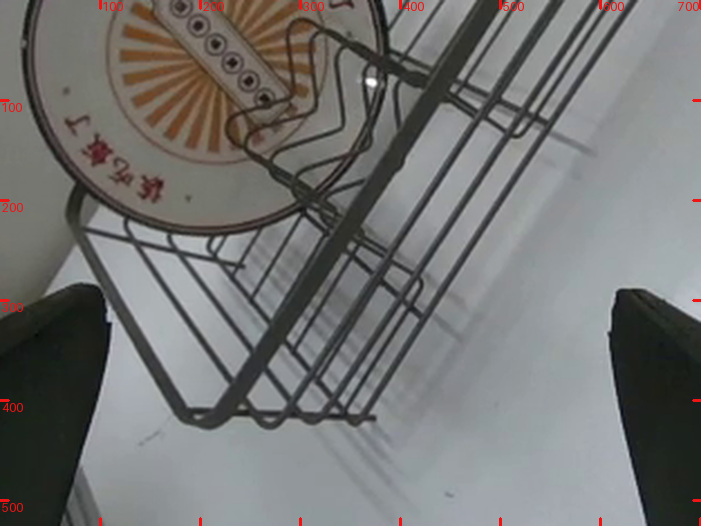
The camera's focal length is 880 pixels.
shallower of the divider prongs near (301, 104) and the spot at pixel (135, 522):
The divider prongs near (301, 104)
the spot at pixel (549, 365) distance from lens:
0.389 m
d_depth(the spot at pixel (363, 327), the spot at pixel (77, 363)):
0.345 m
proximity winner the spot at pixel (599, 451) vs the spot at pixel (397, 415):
The spot at pixel (599, 451)
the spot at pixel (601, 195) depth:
0.401 m
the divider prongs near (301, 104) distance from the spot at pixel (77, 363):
0.336 m
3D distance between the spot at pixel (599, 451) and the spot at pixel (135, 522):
0.332 m
